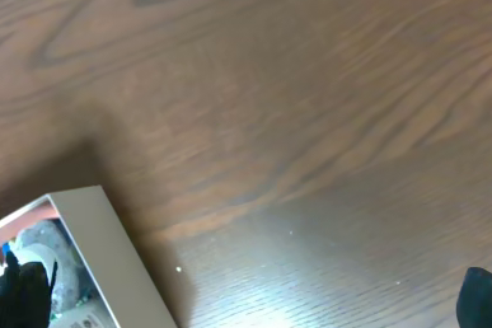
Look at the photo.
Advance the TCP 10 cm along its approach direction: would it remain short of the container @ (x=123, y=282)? yes
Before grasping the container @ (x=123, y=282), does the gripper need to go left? yes
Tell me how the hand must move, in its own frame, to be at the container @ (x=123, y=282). left by 12.3 cm, down by 20.5 cm, forward by 22.6 cm
